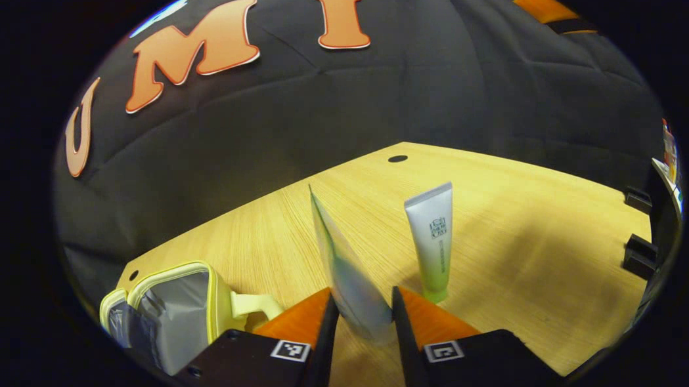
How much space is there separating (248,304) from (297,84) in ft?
0.71

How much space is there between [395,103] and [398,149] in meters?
0.08

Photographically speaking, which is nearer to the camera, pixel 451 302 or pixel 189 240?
pixel 451 302

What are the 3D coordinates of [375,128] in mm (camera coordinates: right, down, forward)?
(39, -98, 263)

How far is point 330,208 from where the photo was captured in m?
0.16

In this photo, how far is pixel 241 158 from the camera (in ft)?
0.64

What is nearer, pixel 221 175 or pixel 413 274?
pixel 413 274

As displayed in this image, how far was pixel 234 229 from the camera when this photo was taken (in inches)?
6.60

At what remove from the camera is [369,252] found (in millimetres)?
104

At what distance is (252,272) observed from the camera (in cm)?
10.8

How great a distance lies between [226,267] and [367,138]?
0.23 metres

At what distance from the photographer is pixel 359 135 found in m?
0.26

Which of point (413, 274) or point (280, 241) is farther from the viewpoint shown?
point (280, 241)

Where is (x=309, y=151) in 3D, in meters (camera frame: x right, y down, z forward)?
(-0.040, -0.054, 0.231)

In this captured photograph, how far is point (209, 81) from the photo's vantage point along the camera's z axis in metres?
0.14

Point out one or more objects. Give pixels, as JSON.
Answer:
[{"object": "table", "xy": [538, 256]}]

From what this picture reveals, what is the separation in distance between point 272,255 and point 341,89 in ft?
0.68

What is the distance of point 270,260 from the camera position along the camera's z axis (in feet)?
0.38
